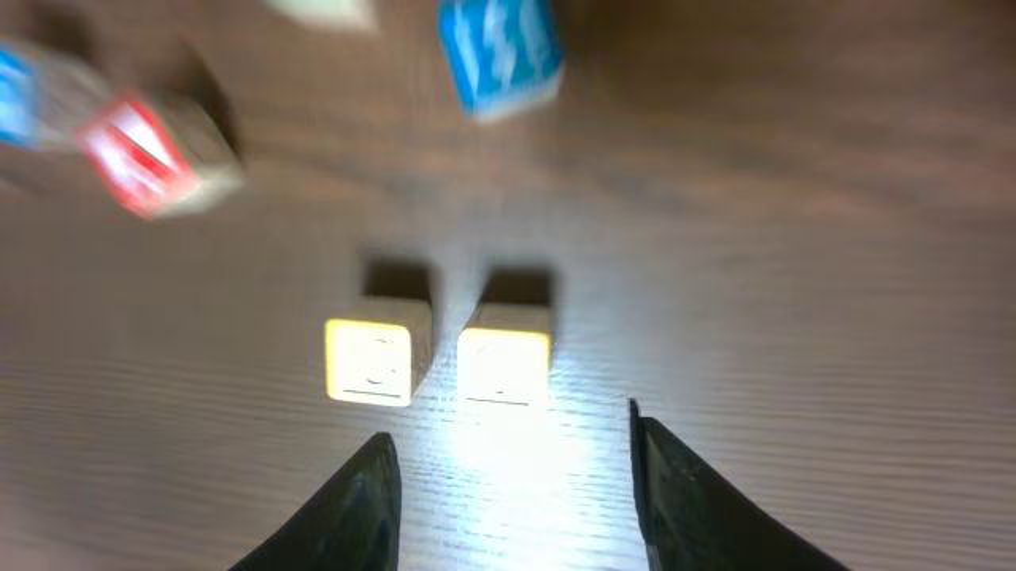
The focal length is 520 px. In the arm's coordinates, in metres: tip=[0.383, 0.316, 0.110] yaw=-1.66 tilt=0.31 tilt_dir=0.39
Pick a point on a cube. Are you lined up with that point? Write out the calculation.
Cube: pixel (505, 340)
Where the gripper would land: (538, 352)
Gap right in the image ≈ -0.011 m
Gap up in the image ≈ 0.003 m
Image right, in the arm's axes = (cos(yaw), sin(yaw)) = (cos(-1.66), sin(-1.66)) = (-0.089, -0.996)
Image up, in the arm's axes = (-sin(yaw), cos(yaw)) = (0.996, -0.089)
Move = gap right × image right + gap up × image up = -0.011 × (-0.089, -0.996) + 0.003 × (0.996, -0.089) = (0.004, 0.011) m
New position = tip + move = (0.383, 0.316) + (0.004, 0.011) = (0.387, 0.327) m
Distance to move = √(0.004² + 0.011²) = 0.012 m
Lined up (within 0.02 m)? 0.012 < 0.02, so yes
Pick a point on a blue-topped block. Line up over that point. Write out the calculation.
Blue-topped block: pixel (499, 34)
Where the gripper would land: (538, 352)
Gap right in the image ≈ -0.012 m
Gap up in the image ≈ 0.097 m
Image right, in the arm's axes = (cos(yaw), sin(yaw)) = (cos(-1.66), sin(-1.66)) = (-0.089, -0.996)
Image up, in the arm's axes = (-sin(yaw), cos(yaw)) = (0.996, -0.089)
Move = gap right × image right + gap up × image up = -0.012 × (-0.089, -0.996) + 0.097 × (0.996, -0.089) = (0.098, 0.003) m
New position = tip + move = (0.383, 0.316) + (0.098, 0.003) = (0.481, 0.319) m
Distance to move = √(0.098² + 0.003²) = 0.098 m
Lined up before moving (within 0.02 m)? 0.098 ≥ 0.02, so no
